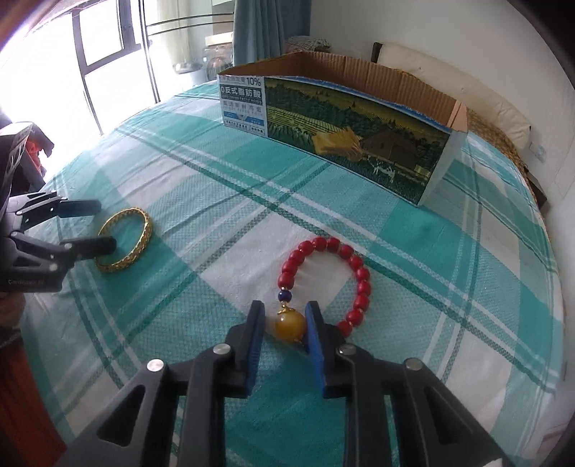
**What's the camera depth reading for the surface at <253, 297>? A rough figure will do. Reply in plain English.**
The camera is 132 millimetres from the surface at <253, 297>.

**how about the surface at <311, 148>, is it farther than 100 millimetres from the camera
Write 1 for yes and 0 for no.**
1

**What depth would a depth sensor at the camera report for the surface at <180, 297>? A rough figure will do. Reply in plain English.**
Maybe 130 millimetres.

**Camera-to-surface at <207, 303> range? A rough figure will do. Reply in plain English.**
Maybe 130 millimetres.

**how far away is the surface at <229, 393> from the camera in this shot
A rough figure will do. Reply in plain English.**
61 millimetres or so.

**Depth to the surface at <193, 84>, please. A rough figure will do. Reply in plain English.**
Roughly 2102 millimetres.

